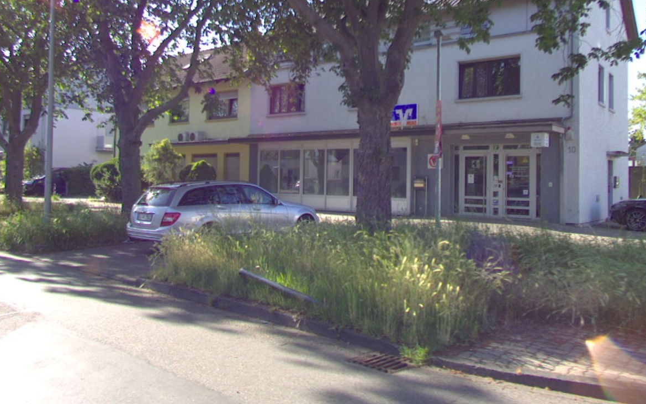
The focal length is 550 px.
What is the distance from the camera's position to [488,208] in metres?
18.9

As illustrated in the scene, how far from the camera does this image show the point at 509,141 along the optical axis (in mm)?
18120

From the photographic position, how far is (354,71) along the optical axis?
27.9ft

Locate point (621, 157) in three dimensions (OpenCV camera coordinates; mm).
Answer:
(11116, -1624, 20682)

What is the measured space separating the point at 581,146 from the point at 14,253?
15521 millimetres

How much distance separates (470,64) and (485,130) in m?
3.18

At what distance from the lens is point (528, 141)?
58.3 ft

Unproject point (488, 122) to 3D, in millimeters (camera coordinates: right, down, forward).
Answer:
(5610, -2633, 18607)

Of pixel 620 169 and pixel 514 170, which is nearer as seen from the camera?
pixel 514 170

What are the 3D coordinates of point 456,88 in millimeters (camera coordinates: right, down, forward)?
(4713, -3904, 19233)

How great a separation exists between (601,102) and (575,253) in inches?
588

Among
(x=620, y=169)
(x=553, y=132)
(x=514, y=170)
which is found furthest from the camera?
(x=620, y=169)

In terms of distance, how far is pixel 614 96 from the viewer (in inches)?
841

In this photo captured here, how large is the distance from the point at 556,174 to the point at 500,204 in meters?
2.13

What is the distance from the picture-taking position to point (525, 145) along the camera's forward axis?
18.1m

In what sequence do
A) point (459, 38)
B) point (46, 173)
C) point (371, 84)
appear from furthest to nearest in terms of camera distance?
1. point (46, 173)
2. point (459, 38)
3. point (371, 84)

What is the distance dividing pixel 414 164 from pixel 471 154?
10677 millimetres

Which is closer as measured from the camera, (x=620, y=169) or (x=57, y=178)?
(x=620, y=169)

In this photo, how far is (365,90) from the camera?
8634mm

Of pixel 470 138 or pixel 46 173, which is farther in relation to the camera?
pixel 46 173

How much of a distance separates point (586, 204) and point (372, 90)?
11780 mm

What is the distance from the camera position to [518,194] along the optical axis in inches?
863

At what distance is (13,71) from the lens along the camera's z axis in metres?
19.4
